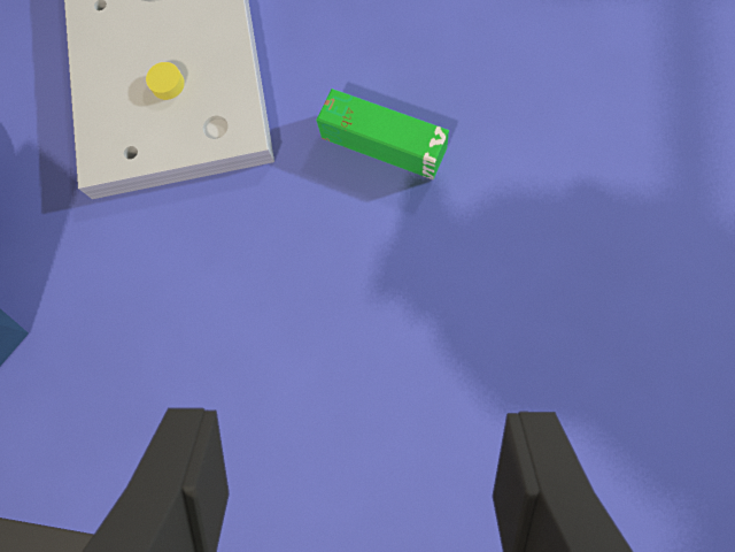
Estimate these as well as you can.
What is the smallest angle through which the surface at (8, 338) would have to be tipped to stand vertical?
Approximately 0 degrees.
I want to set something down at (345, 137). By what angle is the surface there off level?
Approximately 90 degrees.
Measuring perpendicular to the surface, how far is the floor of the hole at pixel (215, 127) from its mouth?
Approximately 3 mm.
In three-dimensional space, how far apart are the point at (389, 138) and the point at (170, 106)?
Approximately 98 mm.
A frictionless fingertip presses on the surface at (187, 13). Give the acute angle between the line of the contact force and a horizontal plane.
Approximately 90 degrees.
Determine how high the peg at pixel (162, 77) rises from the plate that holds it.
Approximately 6 mm.
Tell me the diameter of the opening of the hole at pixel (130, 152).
Approximately 6 mm.
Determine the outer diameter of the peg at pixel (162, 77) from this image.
Approximately 15 mm.
